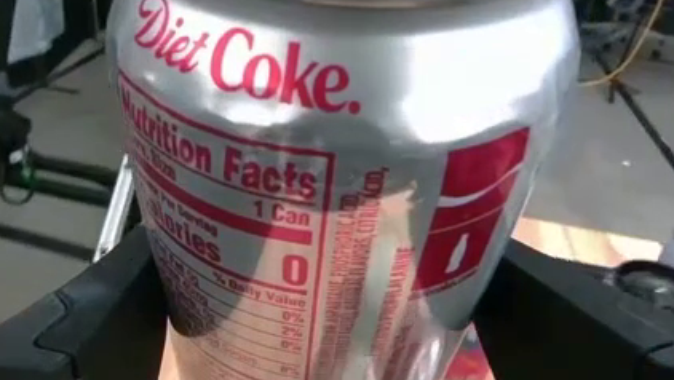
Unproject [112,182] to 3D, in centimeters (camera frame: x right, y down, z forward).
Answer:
(-35.5, -1.1, 78.7)

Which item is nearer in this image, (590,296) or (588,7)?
(590,296)

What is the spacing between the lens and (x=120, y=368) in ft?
0.23

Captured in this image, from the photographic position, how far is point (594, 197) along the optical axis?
2.48m

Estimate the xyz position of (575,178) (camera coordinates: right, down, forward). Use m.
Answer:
(1.141, -0.062, 2.619)

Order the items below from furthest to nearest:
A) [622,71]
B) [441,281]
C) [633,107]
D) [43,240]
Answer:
[622,71], [633,107], [43,240], [441,281]

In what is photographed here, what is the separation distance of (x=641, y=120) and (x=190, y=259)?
12.186 ft

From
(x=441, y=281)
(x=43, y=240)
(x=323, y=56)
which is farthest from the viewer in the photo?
(x=43, y=240)

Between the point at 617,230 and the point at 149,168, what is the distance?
2523 millimetres

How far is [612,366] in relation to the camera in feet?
0.22

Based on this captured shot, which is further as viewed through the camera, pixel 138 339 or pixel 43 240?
pixel 43 240

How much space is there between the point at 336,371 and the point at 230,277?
24mm

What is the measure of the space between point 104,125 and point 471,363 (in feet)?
8.30

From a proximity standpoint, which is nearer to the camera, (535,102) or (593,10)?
(535,102)

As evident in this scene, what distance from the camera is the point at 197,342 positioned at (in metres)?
0.08

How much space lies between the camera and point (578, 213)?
2356 millimetres

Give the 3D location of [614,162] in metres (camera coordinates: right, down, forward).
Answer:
(1.402, -0.147, 2.781)

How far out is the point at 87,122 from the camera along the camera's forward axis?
2630 millimetres

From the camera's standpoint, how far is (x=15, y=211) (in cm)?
197.2

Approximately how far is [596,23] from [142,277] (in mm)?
4703

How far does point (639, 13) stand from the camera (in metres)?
3.92

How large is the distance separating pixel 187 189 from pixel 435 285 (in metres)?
0.04

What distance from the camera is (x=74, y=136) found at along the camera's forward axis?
2.49 meters
